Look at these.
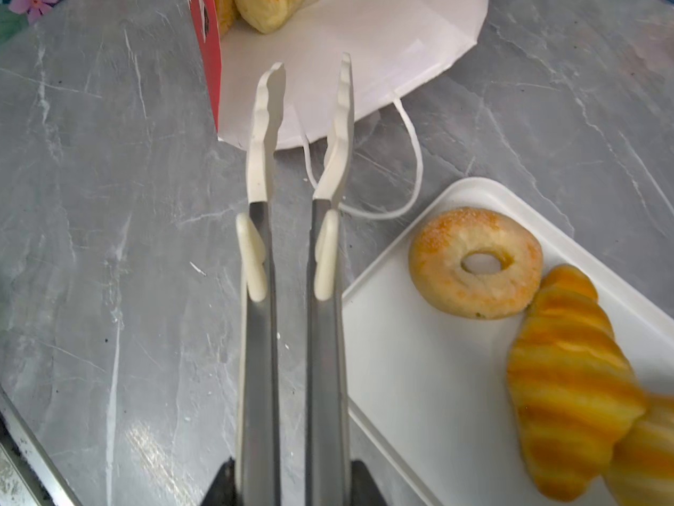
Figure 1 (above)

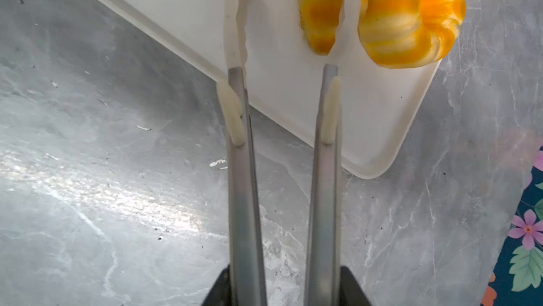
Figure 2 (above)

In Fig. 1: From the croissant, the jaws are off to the left as seen in the photo.
